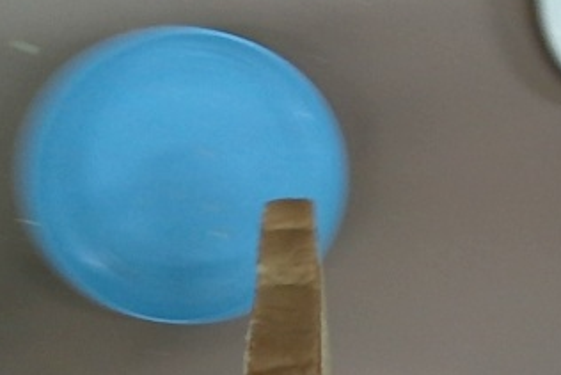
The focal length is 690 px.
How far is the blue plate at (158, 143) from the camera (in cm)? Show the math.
Physical size ~ 20.1 cm
Edge pixels: (54, 268), (302, 75)
Size in pixels = sqrt((302 - 54)**2 + (268 - 75)**2) = 314 px
Distance from the camera = focal length * physical size / size in pixels = 690 * 20.1 / 314 = 44.2 cm
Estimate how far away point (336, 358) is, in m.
0.56
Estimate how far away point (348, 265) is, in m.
0.53
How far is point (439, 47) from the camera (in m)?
0.47
